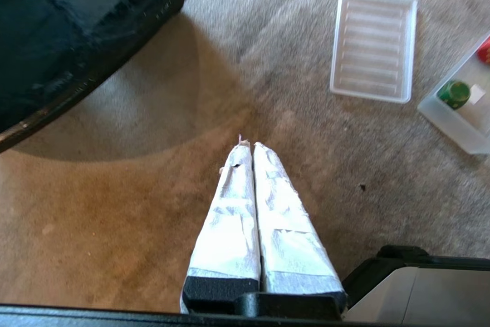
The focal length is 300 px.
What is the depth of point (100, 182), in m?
0.68
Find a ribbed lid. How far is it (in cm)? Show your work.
Location: (372, 49)
Edge pixels: (333, 46), (414, 52)
Size in pixels = √((414 - 333)² + (52 - 46)²) = 81 px
Physical size ≈ 19.1 cm
Depth = focal length × physical size / size in pixels = 300 × 19.1 / 81 = 70.7 cm
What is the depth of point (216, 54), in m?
0.71
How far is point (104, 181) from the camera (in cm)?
67.7
